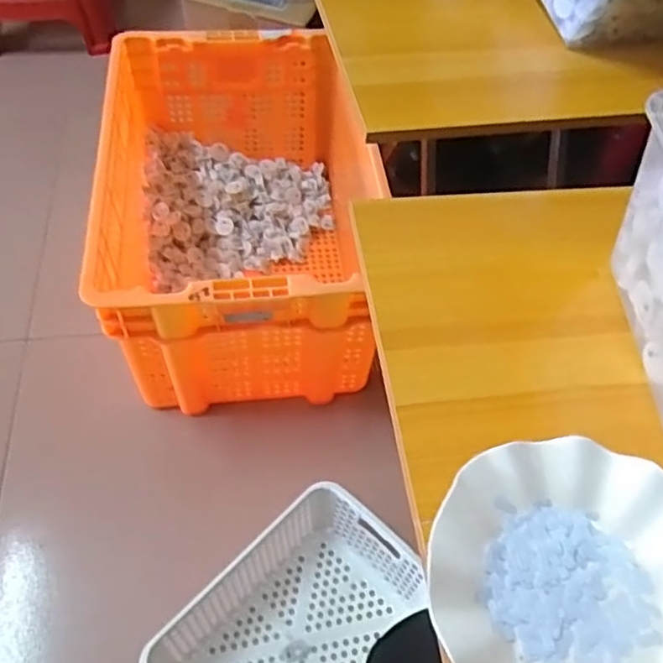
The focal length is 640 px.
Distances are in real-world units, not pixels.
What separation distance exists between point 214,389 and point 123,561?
285mm

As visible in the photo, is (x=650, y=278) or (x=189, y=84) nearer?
(x=650, y=278)

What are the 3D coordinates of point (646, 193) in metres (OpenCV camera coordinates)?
(0.227, -0.100, 0.465)

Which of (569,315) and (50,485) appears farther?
(50,485)

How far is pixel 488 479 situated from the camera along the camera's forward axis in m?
0.406

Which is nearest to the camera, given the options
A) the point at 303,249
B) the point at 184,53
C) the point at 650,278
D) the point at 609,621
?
the point at 609,621

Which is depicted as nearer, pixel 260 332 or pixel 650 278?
pixel 650 278

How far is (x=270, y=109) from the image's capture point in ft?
3.922

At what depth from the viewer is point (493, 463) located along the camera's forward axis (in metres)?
0.408

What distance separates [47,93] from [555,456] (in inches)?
59.29

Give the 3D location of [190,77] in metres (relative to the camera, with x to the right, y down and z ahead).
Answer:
(-0.242, -0.434, 1.103)

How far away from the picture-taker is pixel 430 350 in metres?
0.497

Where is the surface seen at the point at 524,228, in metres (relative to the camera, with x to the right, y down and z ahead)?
(0.171, -0.091, 0.573)

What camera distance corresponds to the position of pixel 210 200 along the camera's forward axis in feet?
3.853

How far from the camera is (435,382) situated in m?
0.479

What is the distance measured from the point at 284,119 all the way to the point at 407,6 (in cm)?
37.1

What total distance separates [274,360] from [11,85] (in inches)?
41.71

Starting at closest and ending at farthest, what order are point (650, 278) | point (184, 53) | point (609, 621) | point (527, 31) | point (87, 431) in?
point (609, 621) → point (650, 278) → point (527, 31) → point (87, 431) → point (184, 53)

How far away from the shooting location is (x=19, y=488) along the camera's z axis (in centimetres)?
90.9

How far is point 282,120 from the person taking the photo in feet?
3.991

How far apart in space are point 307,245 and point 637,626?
916 millimetres

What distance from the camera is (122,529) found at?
0.959m

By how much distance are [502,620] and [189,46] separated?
100.5 centimetres
